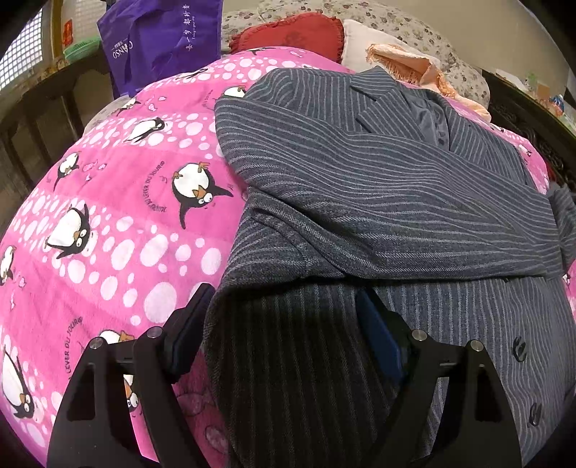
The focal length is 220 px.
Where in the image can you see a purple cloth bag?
(162, 39)

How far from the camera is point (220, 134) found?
142mm

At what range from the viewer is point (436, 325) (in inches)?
3.66

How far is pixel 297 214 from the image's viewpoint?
109 millimetres

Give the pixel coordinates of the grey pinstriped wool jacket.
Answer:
(378,187)

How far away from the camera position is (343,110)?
0.196m

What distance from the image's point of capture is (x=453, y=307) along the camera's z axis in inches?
3.75

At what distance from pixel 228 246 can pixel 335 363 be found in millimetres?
86

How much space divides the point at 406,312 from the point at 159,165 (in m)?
0.203

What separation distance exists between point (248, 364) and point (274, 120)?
16.0 centimetres

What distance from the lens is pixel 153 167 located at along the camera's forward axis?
15.6 centimetres

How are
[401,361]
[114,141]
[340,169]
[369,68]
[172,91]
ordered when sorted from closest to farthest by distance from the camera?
1. [401,361]
2. [340,169]
3. [114,141]
4. [172,91]
5. [369,68]

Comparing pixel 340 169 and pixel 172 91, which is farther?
pixel 172 91

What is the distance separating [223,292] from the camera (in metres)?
0.097

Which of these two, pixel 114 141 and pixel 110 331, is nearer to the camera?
pixel 110 331

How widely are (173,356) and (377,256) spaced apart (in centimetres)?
9.8

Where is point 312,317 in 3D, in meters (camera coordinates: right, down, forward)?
(0.014, 0.040, 0.104)

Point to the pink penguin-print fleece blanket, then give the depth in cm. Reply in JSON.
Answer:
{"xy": [119, 223], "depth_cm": 12.5}

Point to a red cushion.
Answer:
[295, 34]

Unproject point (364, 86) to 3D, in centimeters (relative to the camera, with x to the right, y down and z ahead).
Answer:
(9.2, -17.5, 20.5)

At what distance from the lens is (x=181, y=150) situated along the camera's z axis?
0.552 ft
